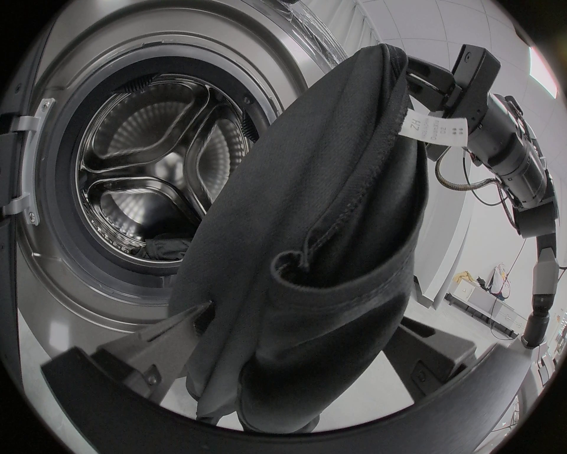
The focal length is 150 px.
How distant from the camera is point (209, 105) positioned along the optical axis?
336 millimetres

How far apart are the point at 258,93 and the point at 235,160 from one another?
352mm

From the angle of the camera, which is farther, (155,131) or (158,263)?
(155,131)

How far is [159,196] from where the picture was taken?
0.348m

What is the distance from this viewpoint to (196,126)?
0.336m

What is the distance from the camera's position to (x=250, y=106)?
0.567 ft

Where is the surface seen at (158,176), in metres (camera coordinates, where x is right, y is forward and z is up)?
(-0.325, 0.323, 0.131)

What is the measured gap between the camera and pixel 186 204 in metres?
0.403

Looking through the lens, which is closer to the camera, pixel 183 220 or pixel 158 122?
pixel 158 122

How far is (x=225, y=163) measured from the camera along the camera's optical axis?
0.452 m

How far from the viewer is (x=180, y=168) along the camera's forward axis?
0.351 meters

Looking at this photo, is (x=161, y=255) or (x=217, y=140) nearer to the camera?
(x=161, y=255)

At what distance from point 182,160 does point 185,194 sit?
3.68 inches

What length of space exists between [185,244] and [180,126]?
0.305 m

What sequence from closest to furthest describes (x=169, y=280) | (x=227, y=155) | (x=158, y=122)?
(x=169, y=280) < (x=158, y=122) < (x=227, y=155)

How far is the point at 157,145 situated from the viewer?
0.943ft

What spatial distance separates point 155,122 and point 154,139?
4.9cm

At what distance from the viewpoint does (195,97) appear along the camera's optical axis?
1.011 feet

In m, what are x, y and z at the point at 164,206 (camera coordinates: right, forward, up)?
(-0.336, 0.367, 0.056)

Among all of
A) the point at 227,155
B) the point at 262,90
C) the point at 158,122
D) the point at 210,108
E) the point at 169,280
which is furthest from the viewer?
the point at 227,155

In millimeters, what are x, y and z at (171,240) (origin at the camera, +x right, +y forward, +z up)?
(-219, 260, -28)

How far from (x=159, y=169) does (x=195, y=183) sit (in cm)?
10.6

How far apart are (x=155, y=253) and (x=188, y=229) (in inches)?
8.94
